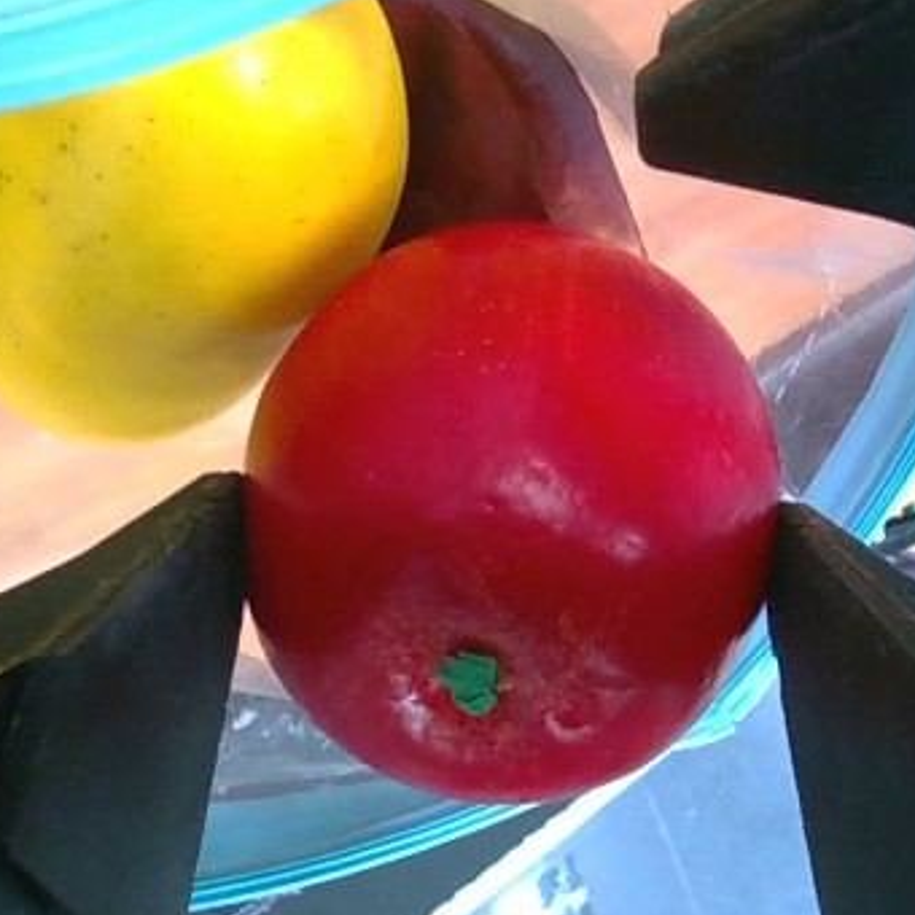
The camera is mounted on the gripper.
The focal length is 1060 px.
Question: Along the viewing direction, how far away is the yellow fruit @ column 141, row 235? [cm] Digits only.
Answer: 13.9

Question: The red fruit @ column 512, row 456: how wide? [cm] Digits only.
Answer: 6.5

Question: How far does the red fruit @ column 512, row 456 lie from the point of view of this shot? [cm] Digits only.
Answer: 11.5

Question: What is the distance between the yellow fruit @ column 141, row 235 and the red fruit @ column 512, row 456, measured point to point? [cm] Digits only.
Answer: 6.1

